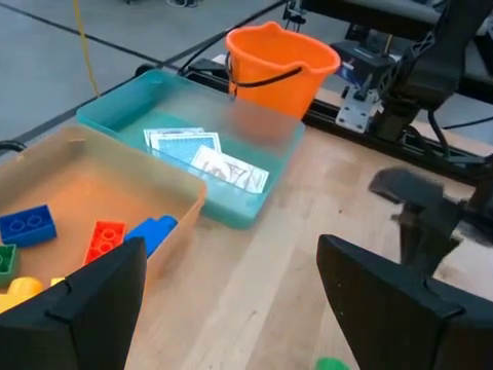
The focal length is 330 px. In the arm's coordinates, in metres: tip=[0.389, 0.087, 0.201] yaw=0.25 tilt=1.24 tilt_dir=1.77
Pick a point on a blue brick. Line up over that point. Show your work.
Blue brick: pixel (26, 226)
Spot straight below the gripper: below the image
Error right in the image: about -0.157 m
Error up in the image: about 0.157 m
Image right, in the arm's axes = (cos(yaw), sin(yaw)) = (cos(0.25), sin(0.25)) = (0.969, 0.247)
Image up, in the arm's axes = (-sin(yaw), cos(yaw)) = (-0.247, 0.969)
Move = error right * image right + error up * image up = -0.157 * (0.969, 0.247) + 0.157 * (-0.247, 0.969) = (-0.191, 0.113) m
Target = tip + move = (0.389, 0.087) + (-0.191, 0.113) = (0.198, 0.200) m
Distance to move = sqrt((-0.191)^2 + 0.113^2) = 0.222 m
Lined up to begin with (within 0.02 m)? 0.222 >= 0.02, so no
